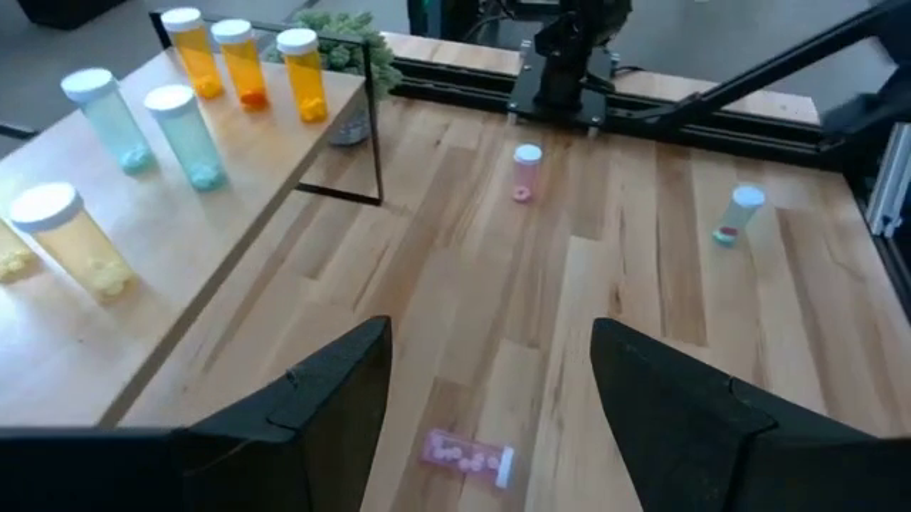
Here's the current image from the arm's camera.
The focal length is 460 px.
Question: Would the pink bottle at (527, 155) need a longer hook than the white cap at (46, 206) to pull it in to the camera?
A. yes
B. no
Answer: A

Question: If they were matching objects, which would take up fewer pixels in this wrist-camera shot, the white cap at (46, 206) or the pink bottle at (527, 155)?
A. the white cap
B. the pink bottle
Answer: B

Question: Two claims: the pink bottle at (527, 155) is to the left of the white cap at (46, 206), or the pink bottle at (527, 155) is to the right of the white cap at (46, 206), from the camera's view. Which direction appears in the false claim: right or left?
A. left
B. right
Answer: A

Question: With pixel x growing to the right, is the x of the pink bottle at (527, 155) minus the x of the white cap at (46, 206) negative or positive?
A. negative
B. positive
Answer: B

